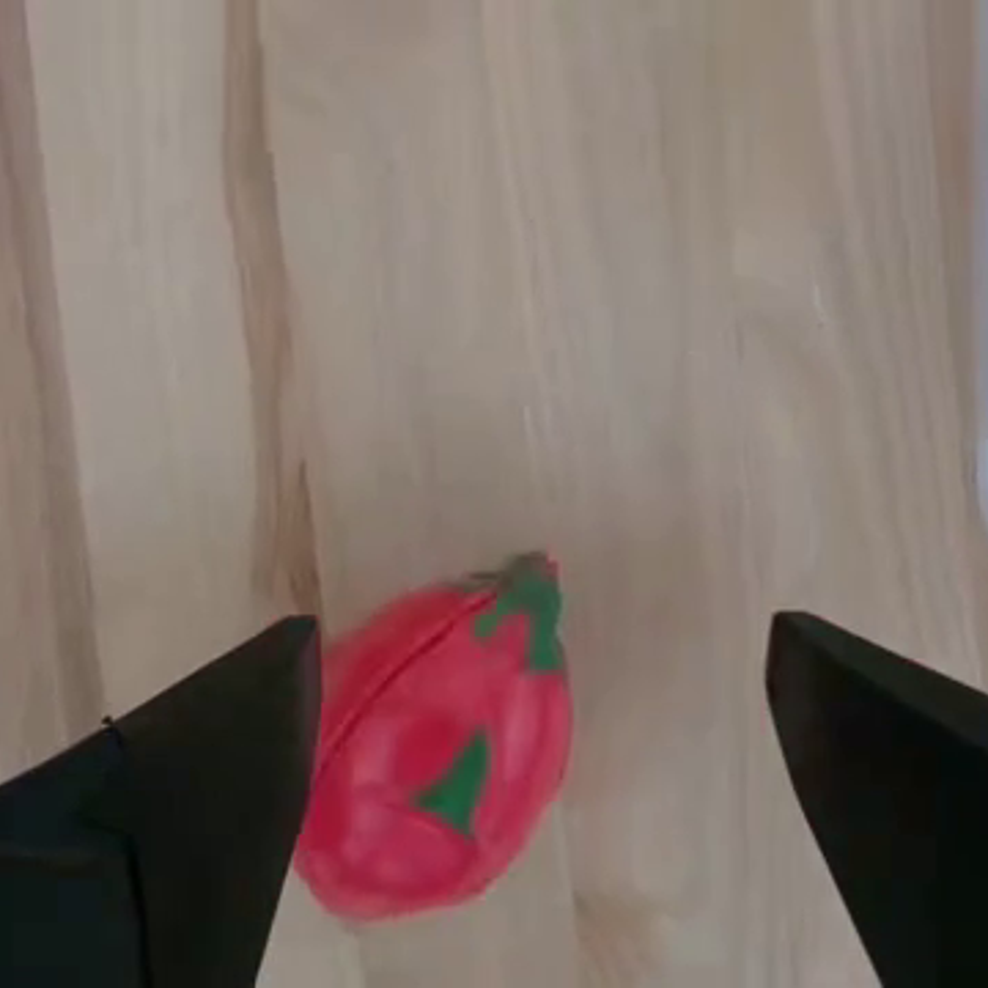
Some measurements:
Locate the red fruit with one point. It may not be in the frame, in which case answer "NOT_FOUND".
=> (440, 742)
